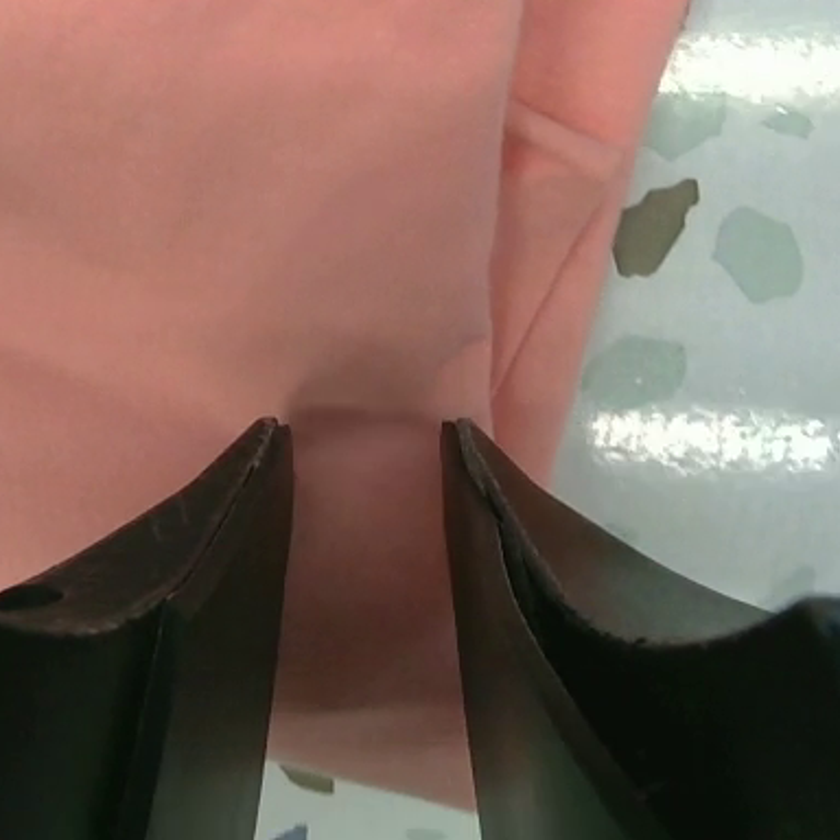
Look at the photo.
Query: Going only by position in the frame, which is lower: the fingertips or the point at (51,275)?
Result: the fingertips
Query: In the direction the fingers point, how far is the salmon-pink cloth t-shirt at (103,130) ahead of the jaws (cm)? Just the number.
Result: 3.7
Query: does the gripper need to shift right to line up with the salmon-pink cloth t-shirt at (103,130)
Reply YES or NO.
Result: NO
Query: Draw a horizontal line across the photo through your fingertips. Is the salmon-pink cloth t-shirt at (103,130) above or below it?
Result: above
